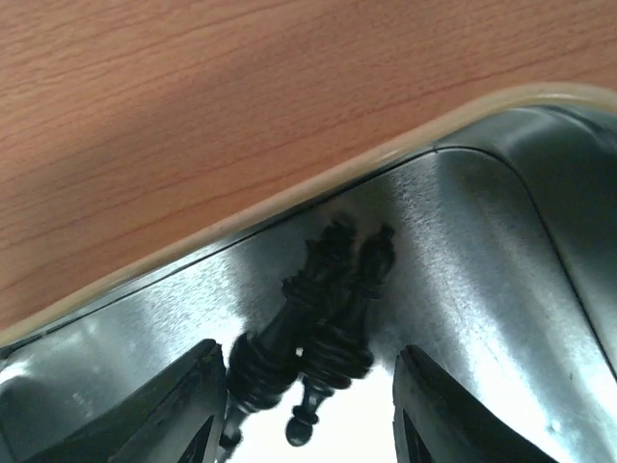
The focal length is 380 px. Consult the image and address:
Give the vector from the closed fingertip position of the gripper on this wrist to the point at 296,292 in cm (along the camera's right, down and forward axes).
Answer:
(-0.5, -1.6, 0.5)

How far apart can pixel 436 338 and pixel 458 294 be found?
0.044 ft

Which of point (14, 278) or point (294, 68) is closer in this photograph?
point (294, 68)

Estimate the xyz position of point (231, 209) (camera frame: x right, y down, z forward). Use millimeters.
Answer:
(-23, -6, 114)

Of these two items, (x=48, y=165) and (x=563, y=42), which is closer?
(x=563, y=42)

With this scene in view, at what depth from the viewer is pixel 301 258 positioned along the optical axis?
108mm

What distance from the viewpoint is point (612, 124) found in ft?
0.300

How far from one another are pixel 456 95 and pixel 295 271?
0.065 m

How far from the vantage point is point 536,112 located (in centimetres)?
9.4

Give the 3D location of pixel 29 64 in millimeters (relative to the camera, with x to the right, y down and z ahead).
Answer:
(-91, -54, 122)

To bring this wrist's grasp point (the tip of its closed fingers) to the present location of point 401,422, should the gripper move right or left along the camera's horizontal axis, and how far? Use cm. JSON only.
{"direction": "right", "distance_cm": 2.0}

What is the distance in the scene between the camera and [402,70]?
0.338 ft

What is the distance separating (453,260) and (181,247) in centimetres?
8.0

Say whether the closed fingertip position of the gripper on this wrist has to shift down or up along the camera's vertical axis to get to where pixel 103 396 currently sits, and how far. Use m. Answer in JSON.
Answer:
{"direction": "down", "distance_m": 0.023}

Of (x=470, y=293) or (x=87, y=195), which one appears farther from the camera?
(x=87, y=195)

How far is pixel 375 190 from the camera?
0.336 feet

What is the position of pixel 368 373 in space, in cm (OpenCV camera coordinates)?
(1.7, 4.1, 10.7)

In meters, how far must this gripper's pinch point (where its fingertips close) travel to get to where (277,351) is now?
0.011

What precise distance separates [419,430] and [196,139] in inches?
3.79

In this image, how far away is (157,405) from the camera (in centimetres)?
5.8

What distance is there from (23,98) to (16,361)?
0.089m

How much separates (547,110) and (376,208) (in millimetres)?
49

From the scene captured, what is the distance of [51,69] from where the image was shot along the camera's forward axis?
4.77 inches

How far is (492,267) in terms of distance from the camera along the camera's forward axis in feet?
0.326

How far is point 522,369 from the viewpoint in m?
0.100
